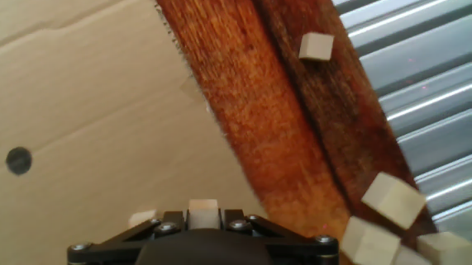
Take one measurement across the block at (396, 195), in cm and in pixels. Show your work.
Actual span ≈ 3.1 cm
Edges: (383, 216), (405, 183)
Apparent span = √((405 - 383)² + (216 - 183)²) = 40 px
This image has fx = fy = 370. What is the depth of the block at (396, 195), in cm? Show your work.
Depth = focal length · actual span / apparent span = 370 · 3.1 / 40 = 28.7 cm
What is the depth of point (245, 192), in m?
0.317
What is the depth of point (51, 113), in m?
0.304
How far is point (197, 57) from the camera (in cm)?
31.6
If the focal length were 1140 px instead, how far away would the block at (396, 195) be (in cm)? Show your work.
Depth = focal length · actual span / apparent span = 1140 · 3.1 / 40 = 88.3 cm
